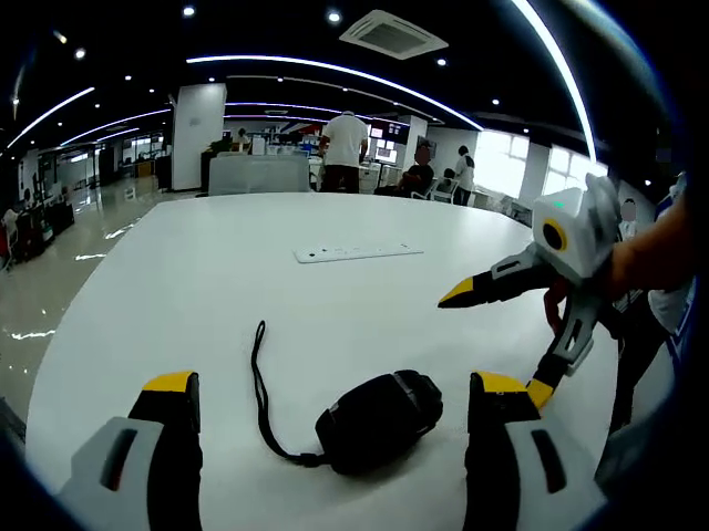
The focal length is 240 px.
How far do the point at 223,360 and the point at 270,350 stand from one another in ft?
0.17

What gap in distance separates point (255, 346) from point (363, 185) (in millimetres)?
3896

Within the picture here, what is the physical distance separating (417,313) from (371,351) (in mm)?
105

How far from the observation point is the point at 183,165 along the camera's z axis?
3844mm

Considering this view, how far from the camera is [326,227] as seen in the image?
23.16 inches

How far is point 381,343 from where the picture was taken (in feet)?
0.84

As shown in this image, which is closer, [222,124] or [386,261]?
[386,261]

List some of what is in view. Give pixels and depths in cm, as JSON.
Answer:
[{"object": "tape measure", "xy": [383, 419], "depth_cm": 10.9}]

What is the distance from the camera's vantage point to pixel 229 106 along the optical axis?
4366 millimetres

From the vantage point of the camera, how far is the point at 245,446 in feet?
0.43

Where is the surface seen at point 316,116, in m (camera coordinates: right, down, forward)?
(-0.764, -4.156, 5.261)

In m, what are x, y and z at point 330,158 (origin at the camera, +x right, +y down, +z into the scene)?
(-0.173, -1.385, 2.642)

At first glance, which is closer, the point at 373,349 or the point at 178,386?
the point at 178,386

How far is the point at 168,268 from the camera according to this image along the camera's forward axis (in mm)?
322

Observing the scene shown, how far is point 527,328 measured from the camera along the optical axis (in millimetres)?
306

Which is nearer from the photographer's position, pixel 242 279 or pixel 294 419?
pixel 294 419

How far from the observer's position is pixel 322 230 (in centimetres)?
56.5

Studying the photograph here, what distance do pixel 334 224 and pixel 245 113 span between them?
6.24 metres
